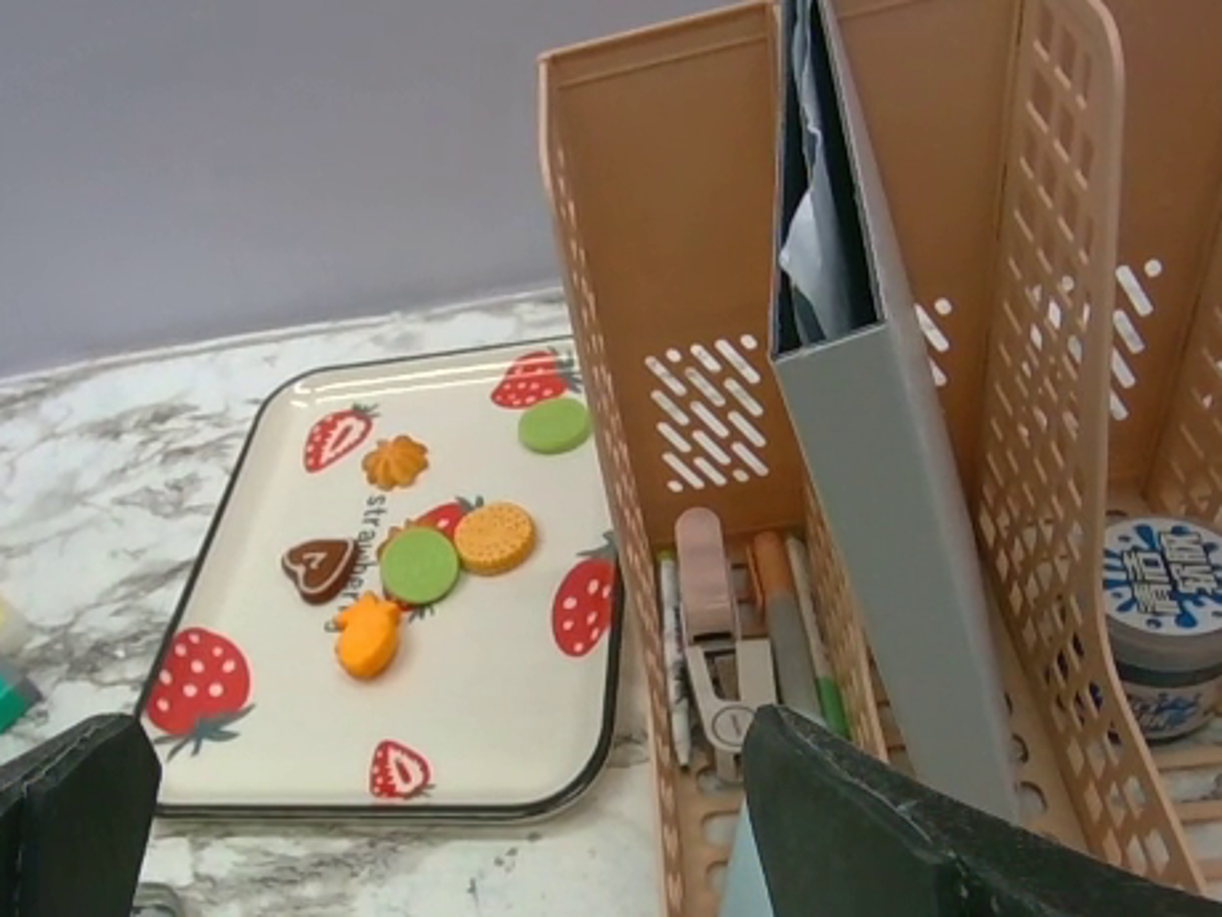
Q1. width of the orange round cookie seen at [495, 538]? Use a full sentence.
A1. The orange round cookie seen at [495, 538] is roughly 46 millimetres across.

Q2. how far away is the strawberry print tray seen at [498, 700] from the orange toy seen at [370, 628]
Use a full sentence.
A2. The distance from the orange toy seen at [370, 628] to the strawberry print tray seen at [498, 700] is 83 millimetres.

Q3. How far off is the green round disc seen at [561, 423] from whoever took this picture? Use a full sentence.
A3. From the viewpoint of this photo, the green round disc seen at [561, 423] is 647 millimetres away.

